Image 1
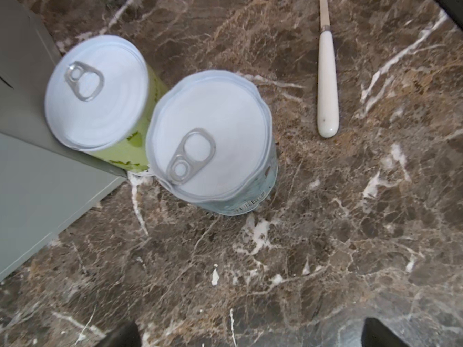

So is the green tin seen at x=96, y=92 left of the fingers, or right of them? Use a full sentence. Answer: The lateral correction needed for the green tin seen at x=96, y=92 is to the left.
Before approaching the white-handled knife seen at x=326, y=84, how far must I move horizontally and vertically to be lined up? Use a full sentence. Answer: The lateral and vertical move bringing the gripper in line with the white-handled knife seen at x=326, y=84 is 61 mm right and 82 mm up.
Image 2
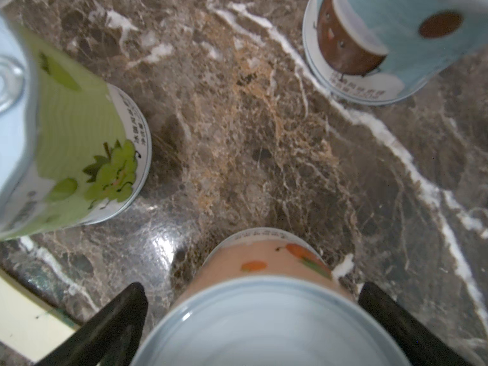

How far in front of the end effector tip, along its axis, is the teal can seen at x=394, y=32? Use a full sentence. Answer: Along the tool axis, the teal can seen at x=394, y=32 sits beyond the tool tip by 19 mm.
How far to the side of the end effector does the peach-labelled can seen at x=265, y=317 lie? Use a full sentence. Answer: Lining my fingers up with the peach-labelled can seen at x=265, y=317 takes a sideways move of 4 mm right.
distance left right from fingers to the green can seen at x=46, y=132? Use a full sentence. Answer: In the left-right direction, the green can seen at x=46, y=132 is displaced from the claw by 58 mm left.
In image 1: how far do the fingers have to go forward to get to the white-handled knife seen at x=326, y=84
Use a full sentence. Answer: Projected onto the approach axis, the distance from the fingertips to the white-handled knife seen at x=326, y=84 comes to 133 mm.
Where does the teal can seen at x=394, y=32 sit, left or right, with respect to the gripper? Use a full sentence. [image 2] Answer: Horizontally, the teal can seen at x=394, y=32 is offset from the gripper to the right.
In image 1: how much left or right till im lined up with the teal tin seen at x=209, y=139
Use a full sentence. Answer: To be in line with the teal tin seen at x=209, y=139, the fingertips should slide 22 mm left.
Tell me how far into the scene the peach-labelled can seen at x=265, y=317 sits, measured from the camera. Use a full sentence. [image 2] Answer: The estimated depth of the peach-labelled can seen at x=265, y=317 from the camera is 54 mm.
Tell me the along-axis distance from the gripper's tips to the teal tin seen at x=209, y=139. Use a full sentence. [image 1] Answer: Projected onto the approach axis, the distance from the fingertips to the teal tin seen at x=209, y=139 comes to 71 mm.
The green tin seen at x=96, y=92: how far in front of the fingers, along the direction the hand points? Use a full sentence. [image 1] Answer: The green tin seen at x=96, y=92 lies ahead of the gripper tips, along the gripper axis, by 104 mm.
